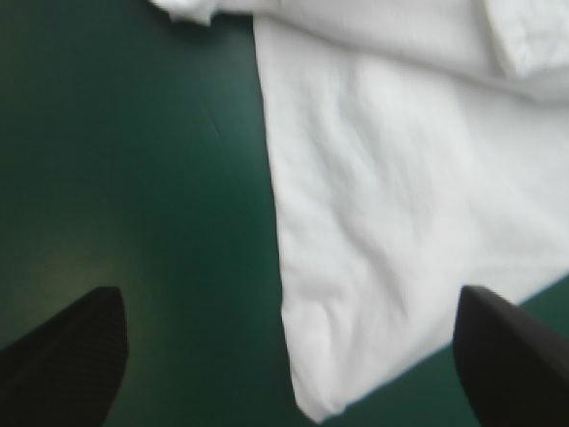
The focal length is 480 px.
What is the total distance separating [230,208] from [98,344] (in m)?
0.169

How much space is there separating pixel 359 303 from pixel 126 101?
0.171 m

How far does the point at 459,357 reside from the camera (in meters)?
0.118

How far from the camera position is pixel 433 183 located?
0.876 ft

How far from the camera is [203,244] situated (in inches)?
10.72

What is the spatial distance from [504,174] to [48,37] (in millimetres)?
263

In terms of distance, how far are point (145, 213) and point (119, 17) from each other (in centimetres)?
10.9

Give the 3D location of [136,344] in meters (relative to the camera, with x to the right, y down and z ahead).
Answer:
(-0.084, 0.073, 0.276)

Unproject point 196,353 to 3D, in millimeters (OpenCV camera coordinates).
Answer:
(-50, 80, 278)

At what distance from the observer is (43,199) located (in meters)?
0.269

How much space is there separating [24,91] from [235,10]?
12.3 cm

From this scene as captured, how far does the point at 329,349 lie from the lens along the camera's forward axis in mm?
262

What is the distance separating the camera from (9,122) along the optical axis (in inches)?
10.43

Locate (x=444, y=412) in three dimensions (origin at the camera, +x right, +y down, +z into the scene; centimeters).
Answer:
(9.3, 11.6, 28.5)

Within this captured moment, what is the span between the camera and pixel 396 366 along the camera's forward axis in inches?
10.89

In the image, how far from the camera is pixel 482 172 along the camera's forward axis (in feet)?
0.881

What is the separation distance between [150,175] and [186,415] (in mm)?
139

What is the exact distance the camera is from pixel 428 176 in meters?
0.267
